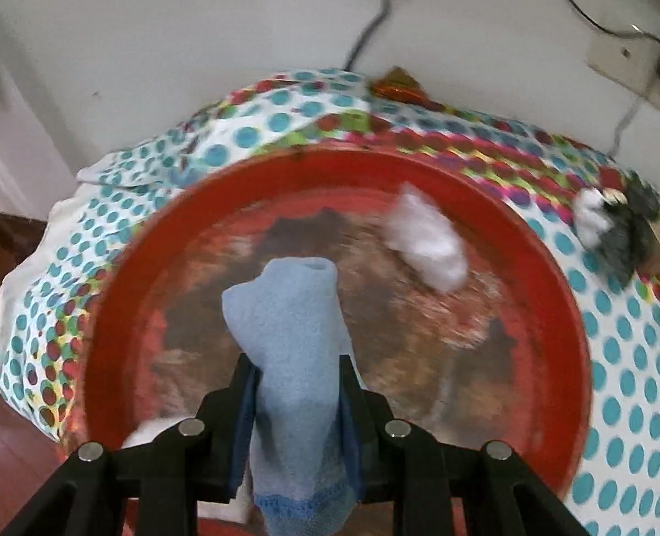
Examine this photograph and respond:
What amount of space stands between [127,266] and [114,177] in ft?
1.290

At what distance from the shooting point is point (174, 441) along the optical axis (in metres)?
0.064

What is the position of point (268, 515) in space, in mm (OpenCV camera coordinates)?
(-18, 84, 90)

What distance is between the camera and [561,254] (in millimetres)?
251

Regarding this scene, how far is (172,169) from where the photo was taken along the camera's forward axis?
1.401ft

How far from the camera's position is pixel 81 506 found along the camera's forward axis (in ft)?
0.129

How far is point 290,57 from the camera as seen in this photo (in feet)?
1.181

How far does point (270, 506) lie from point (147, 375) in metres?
0.145

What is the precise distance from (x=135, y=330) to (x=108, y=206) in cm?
37.9

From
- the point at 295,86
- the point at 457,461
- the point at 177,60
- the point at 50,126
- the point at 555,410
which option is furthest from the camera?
the point at 50,126

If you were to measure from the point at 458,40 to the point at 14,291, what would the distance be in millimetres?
699

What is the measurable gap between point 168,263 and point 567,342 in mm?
291

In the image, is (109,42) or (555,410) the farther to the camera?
(109,42)

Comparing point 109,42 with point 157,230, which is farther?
point 109,42

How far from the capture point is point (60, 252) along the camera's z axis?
414 millimetres

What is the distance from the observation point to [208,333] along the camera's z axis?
210mm

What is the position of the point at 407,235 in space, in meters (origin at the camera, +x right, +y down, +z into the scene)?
(0.051, -0.021, 0.217)

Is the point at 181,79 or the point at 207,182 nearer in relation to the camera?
the point at 207,182

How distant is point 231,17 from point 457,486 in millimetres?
461

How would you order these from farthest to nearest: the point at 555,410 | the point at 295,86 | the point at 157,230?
the point at 295,86 → the point at 157,230 → the point at 555,410

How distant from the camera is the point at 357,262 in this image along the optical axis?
24.1 centimetres

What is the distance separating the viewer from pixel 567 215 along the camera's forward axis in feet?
0.900

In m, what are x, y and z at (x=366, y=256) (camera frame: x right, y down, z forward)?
(0.026, -0.008, 0.244)
